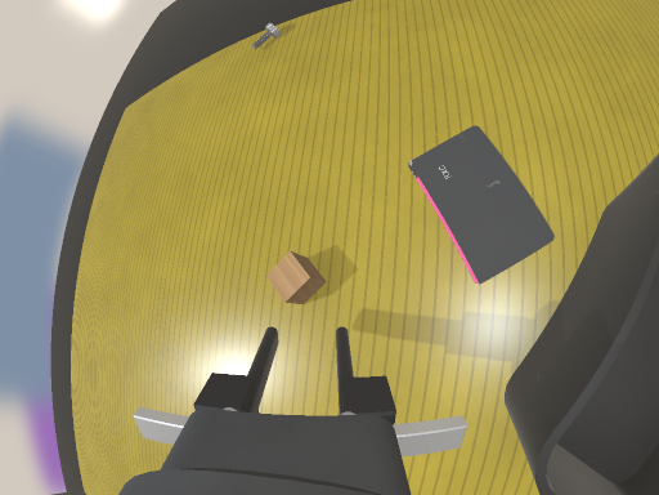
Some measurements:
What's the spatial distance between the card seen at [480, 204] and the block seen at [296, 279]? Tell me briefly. Around 0.114 m.
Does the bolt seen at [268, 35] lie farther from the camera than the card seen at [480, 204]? Yes
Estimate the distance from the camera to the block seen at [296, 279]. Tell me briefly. 0.173 m or so.
